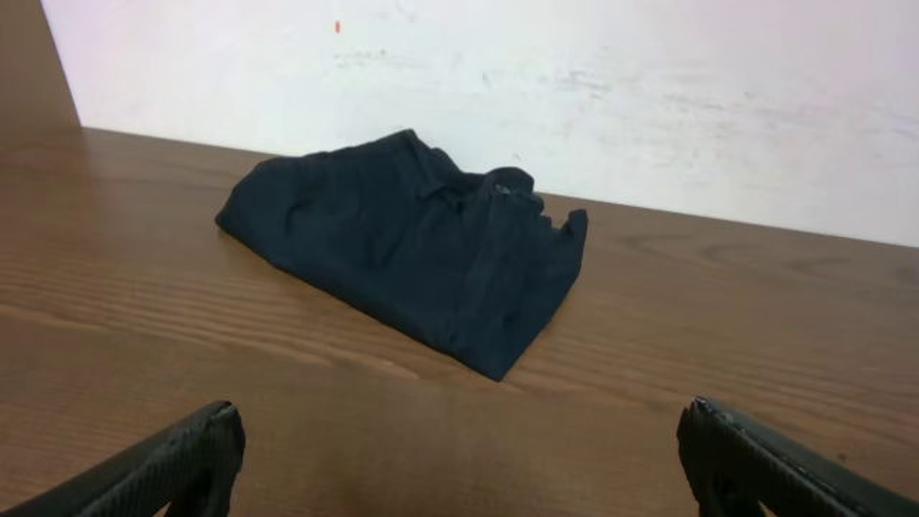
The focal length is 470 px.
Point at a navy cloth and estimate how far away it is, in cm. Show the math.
Location: (422, 239)
Edge pixels: (283, 158), (559, 302)
Apparent size = √((559 - 283)² + (302 - 158)²) = 311 px
Physical size ≈ 29.1 cm
Distance from the camera = focal length · physical size / apparent size = 470 · 29.1 / 311 = 44.0 cm
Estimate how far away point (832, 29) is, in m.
0.492
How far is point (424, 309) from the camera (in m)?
0.345
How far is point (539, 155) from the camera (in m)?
0.589
